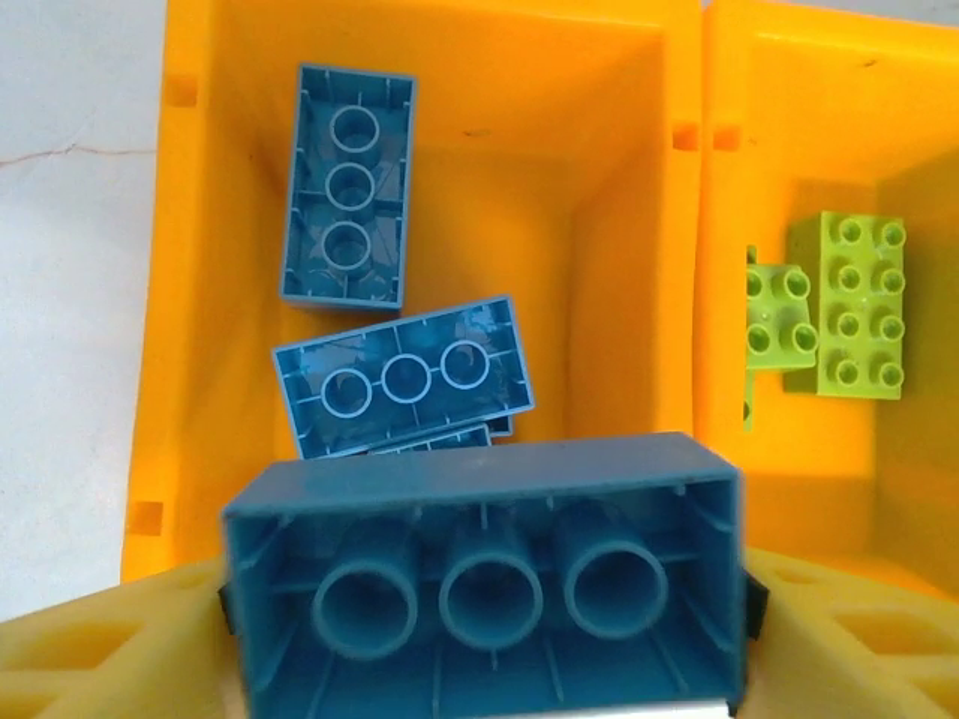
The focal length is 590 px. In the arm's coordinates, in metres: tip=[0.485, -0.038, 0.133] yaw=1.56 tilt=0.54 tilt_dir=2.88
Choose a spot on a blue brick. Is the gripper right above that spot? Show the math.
Blue brick: pixel (487, 525)
Spot straight below the gripper: (490, 577)
Offset right in the picture ≈ -0.003 m
Offset up in the picture ≈ 0.011 m
Picture right, in the arm's axes = (cos(yaw), sin(yaw)) = (cos(1.56), sin(1.56)) = (0.011, 1.000)
Picture up, in the arm's axes = (-sin(yaw), cos(yaw)) = (-1.000, 0.011)
Move = offset right · picture right + offset up · picture up = -0.003 · (0.011, 1.000) + 0.011 · (-1.000, 0.011) = (-0.011, -0.003) m
Goal = tip + move = (0.485, -0.038) + (-0.011, -0.003) = (0.474, -0.041) m
Distance to move = √((-0.011)² + (-0.003)²) = 0.011 m
Lined up (within 0.02 m)? 0.011 < 0.02, so yes
